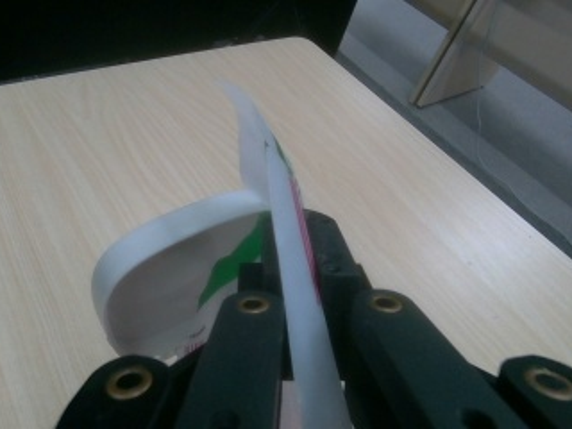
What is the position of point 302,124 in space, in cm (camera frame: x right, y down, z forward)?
(1.9, -10.6, 45.8)

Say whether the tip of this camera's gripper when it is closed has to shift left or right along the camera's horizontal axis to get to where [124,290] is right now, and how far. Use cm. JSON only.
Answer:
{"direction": "left", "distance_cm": 5.0}

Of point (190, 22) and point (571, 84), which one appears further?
point (571, 84)

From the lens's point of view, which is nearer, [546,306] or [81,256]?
[81,256]

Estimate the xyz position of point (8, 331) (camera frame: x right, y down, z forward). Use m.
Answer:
(-0.185, 0.078, 0.244)

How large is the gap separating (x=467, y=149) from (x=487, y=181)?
178mm

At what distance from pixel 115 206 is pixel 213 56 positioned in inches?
10.71

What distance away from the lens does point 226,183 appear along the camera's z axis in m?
0.372

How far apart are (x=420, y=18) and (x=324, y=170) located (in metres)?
1.961

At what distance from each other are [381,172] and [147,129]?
0.255 m

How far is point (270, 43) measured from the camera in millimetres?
554

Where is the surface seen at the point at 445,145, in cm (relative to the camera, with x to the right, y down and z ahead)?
(65.0, -28.2, 163.4)

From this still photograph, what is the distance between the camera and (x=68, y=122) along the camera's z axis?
371mm

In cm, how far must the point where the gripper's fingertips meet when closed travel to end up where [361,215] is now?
28.7

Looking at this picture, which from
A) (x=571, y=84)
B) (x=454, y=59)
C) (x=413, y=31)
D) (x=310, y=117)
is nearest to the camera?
(x=310, y=117)

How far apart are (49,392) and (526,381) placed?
0.866 feet

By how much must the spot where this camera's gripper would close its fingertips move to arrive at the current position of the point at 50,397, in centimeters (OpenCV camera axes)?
(-14.5, 10.7, 11.5)

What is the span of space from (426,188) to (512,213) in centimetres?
10.1

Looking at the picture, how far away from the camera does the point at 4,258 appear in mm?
273

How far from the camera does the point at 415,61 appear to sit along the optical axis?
191.0 cm

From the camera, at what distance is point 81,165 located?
343 millimetres

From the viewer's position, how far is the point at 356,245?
1.192 ft

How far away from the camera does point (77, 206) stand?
31.5cm

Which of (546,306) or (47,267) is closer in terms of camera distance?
(47,267)

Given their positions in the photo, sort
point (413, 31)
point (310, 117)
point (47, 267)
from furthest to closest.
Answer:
point (413, 31), point (310, 117), point (47, 267)

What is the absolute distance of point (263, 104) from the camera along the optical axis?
46.2cm

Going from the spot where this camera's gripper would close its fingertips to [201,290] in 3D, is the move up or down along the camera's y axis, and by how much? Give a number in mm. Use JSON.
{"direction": "down", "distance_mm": 20}
